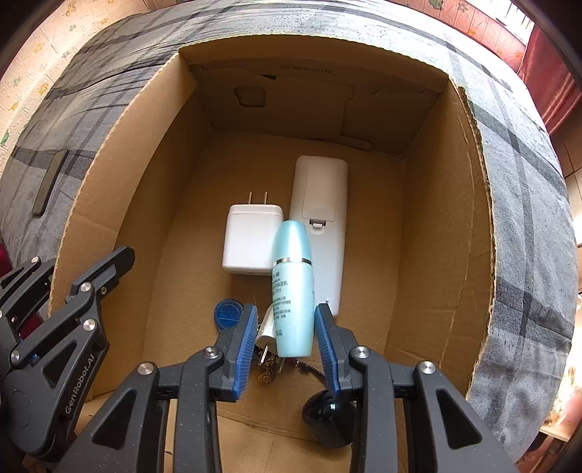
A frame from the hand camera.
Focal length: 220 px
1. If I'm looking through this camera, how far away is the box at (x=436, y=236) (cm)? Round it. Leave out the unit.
12
